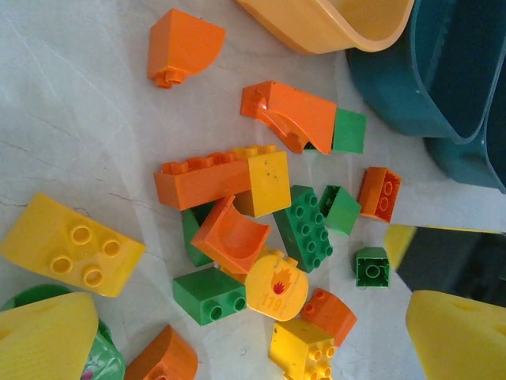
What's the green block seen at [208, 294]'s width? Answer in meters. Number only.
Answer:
0.041
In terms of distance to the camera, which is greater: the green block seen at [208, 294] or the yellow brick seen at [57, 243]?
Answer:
green block
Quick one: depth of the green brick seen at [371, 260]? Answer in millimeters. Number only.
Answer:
309
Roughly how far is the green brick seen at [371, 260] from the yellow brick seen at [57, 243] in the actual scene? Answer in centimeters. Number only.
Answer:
27.3
